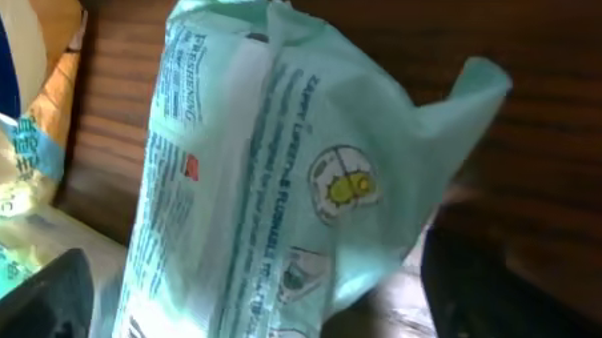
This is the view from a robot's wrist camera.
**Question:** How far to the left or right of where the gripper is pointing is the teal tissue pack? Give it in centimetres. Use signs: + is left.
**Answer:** -0.9

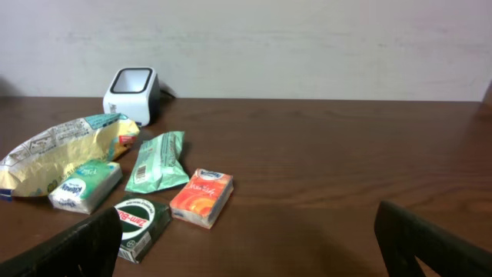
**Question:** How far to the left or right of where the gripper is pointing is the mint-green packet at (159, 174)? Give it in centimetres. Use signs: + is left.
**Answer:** 11.2

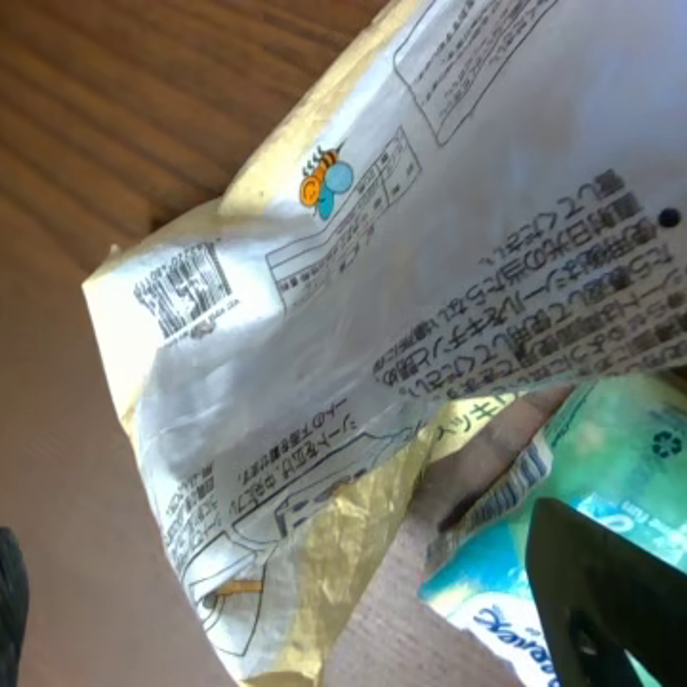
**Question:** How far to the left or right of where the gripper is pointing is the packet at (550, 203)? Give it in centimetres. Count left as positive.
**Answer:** -3.4

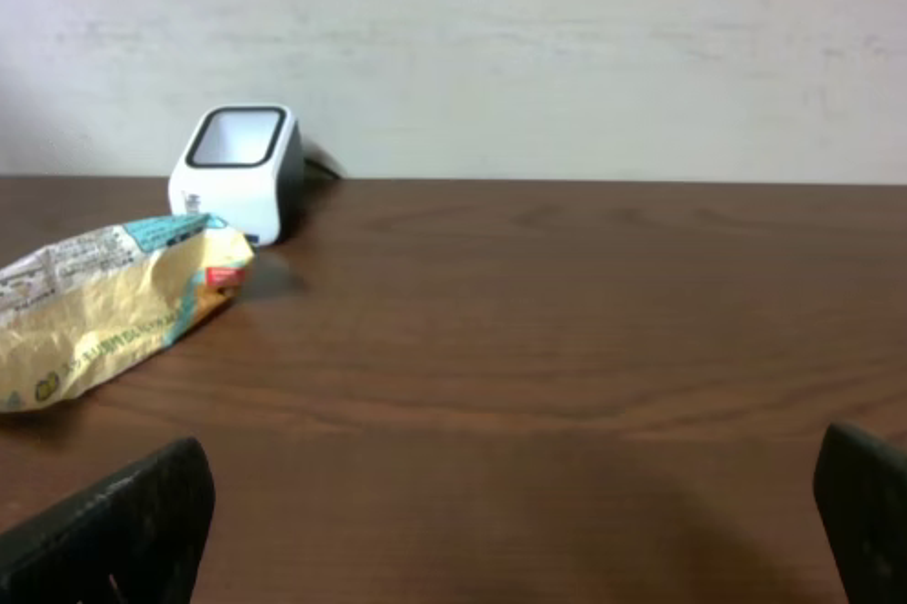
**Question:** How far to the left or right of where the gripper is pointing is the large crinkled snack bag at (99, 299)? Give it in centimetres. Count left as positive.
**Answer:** 23.9

